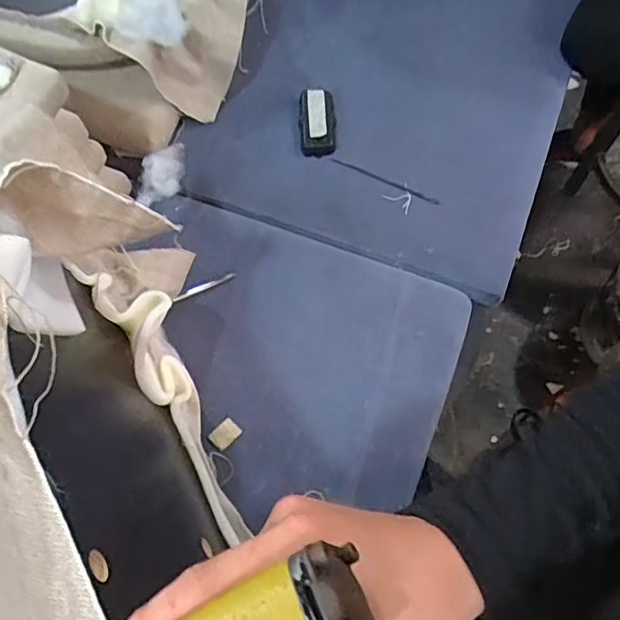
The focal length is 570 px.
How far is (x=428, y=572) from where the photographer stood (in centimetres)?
25.9

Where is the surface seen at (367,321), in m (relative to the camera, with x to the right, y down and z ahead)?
(0.076, 0.015, 0.760)

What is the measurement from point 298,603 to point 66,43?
0.81m

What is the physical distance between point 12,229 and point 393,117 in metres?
0.79

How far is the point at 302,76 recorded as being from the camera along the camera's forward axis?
0.93m

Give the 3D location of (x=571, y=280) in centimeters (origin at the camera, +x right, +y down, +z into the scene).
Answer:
(71.7, -8.0, 156.6)

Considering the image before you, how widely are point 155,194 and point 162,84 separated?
15.4 cm

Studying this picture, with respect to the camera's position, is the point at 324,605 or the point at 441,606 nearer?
the point at 324,605

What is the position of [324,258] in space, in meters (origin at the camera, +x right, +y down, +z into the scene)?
(0.020, -0.072, 0.799)

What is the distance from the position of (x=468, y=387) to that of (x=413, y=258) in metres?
0.78

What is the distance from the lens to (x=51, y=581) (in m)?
0.28

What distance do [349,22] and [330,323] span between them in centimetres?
52.1

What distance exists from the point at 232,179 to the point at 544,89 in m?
0.48

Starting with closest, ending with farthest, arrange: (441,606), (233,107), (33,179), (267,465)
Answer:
(441,606)
(33,179)
(267,465)
(233,107)

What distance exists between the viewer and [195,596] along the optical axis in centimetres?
23.2

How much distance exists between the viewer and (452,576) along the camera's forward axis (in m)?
0.26

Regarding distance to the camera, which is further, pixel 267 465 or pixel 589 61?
pixel 589 61

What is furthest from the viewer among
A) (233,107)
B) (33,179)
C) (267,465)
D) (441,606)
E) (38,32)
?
(233,107)

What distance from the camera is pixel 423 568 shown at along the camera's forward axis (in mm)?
259

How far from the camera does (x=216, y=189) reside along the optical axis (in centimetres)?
83.5

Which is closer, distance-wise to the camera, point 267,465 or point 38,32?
point 267,465

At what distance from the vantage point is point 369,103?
103.3 cm

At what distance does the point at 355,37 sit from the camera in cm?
95.8
